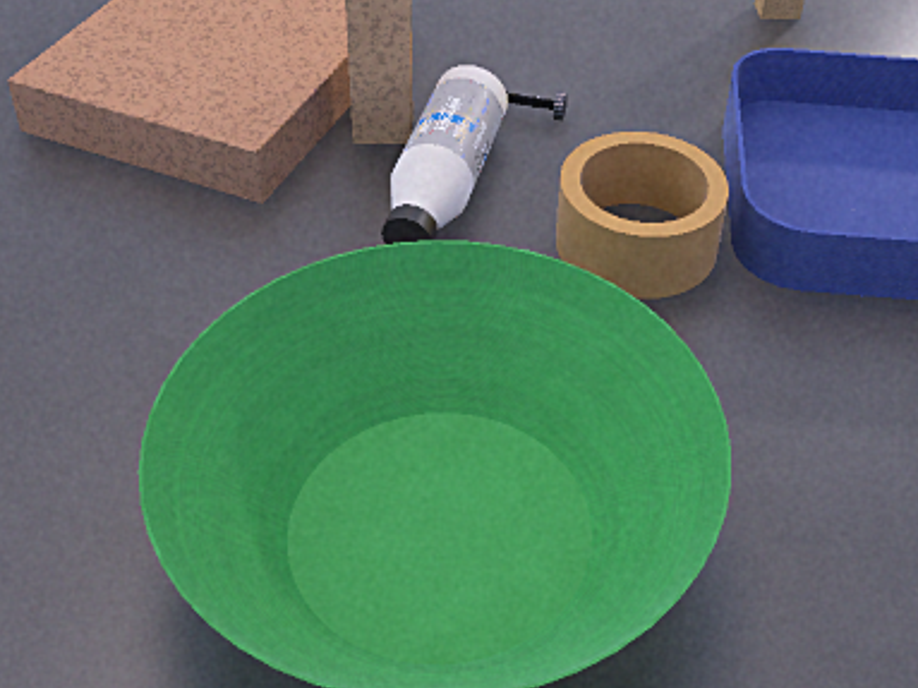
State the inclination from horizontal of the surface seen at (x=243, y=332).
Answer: 57°
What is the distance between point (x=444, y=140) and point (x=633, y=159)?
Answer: 12 centimeters
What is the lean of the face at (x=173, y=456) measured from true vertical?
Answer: 35°
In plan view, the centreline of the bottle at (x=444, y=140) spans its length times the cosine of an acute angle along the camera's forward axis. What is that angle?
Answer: 15°
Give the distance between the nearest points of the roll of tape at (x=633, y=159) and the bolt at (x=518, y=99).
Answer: 8 centimeters
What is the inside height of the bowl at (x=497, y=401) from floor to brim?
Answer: 7 centimeters
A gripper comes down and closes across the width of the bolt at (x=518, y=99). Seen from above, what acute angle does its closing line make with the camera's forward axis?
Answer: 15°
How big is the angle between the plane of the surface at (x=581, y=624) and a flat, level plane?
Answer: 49°
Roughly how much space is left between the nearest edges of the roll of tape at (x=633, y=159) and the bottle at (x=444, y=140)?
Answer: 5 centimeters
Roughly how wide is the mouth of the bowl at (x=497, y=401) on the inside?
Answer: 26 centimeters
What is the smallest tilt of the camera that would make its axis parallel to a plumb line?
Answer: 44°
